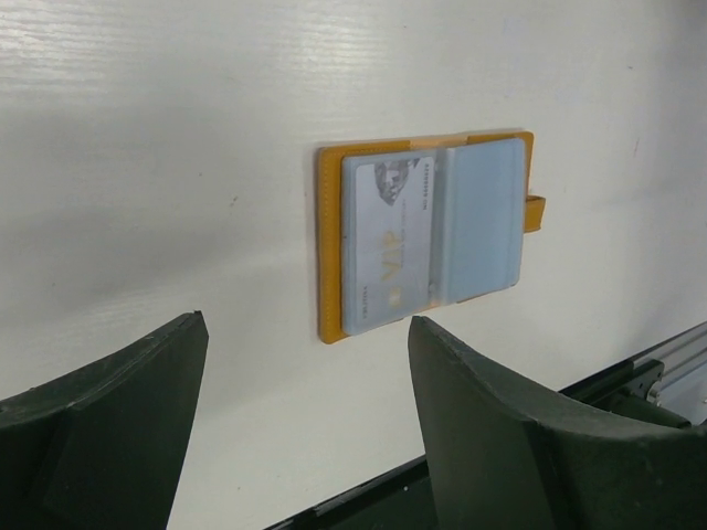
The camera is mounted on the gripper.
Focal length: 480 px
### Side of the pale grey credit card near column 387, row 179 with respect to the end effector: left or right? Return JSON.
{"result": "right"}

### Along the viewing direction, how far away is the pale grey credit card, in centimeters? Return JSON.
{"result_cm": 24.1}

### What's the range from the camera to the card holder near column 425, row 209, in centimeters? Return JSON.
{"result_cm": 26.2}

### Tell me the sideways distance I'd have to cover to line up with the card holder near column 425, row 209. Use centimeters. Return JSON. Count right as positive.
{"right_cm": 5.9}

